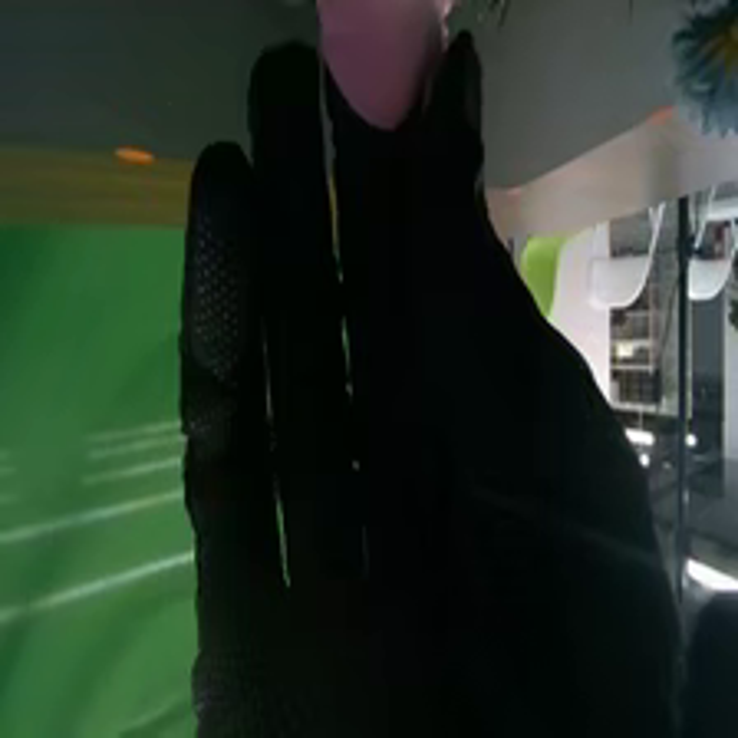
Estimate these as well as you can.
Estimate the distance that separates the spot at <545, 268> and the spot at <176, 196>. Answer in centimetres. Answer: 304.9 centimetres
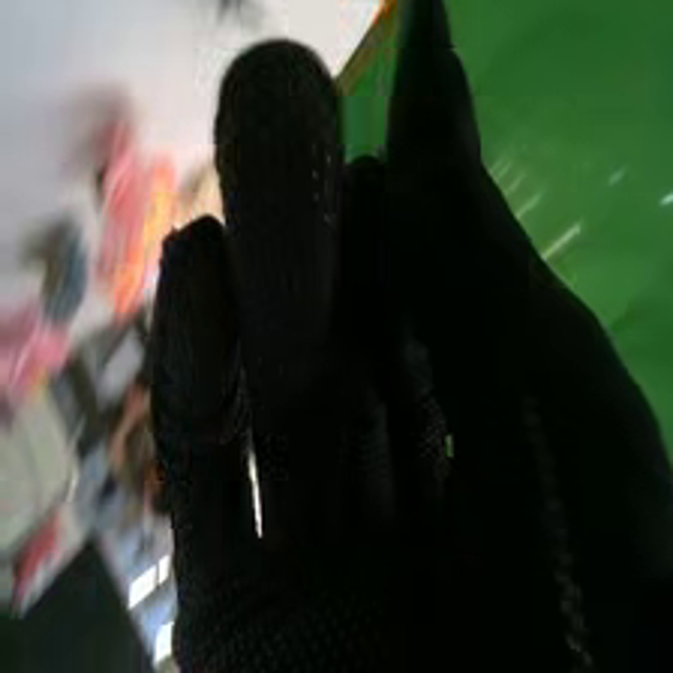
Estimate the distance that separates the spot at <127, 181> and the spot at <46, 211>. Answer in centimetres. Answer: 5.2 centimetres
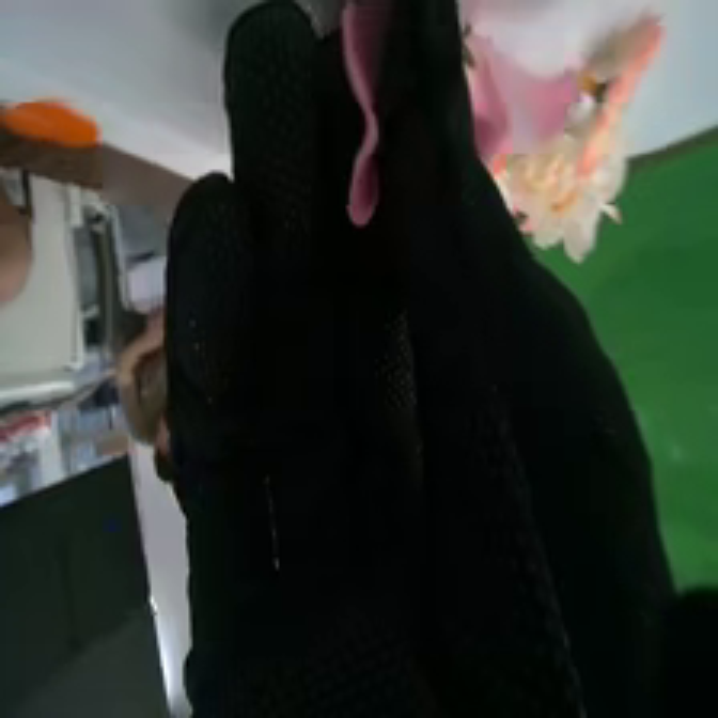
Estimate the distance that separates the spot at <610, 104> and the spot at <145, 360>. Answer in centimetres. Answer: 251.5 centimetres
